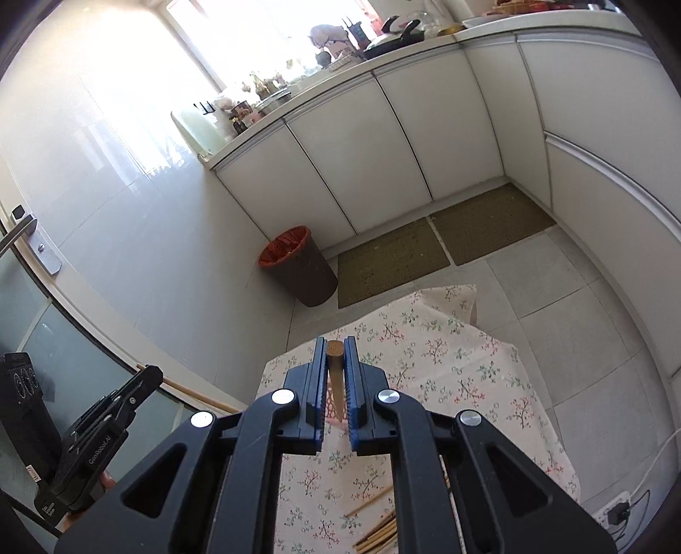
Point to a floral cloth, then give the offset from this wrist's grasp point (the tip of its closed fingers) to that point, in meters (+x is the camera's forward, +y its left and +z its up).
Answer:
(446, 362), offset (0.320, -0.209, -0.117)

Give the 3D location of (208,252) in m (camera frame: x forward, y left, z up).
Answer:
(0.878, 0.466, 0.107)

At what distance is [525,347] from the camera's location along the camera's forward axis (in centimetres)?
58.3

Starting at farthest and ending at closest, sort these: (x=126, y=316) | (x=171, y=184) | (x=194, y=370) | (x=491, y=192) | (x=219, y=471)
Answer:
(x=491, y=192) → (x=171, y=184) → (x=194, y=370) → (x=126, y=316) → (x=219, y=471)

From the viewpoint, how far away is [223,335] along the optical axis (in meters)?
0.809

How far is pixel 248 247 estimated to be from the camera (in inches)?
43.93

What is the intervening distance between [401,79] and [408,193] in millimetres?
520

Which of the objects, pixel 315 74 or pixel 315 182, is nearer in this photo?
pixel 315 182

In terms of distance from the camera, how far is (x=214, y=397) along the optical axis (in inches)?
21.62

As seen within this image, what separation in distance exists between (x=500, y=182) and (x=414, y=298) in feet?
3.109

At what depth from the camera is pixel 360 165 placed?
40.46 inches

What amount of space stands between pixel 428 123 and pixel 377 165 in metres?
0.291

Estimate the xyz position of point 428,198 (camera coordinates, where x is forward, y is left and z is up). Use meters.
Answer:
(1.129, -0.431, 0.384)

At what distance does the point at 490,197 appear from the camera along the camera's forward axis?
1.065m

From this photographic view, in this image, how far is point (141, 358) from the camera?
16.34 inches

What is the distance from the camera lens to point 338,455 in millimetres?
420

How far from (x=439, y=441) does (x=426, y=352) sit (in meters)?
0.452

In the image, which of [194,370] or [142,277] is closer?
[142,277]
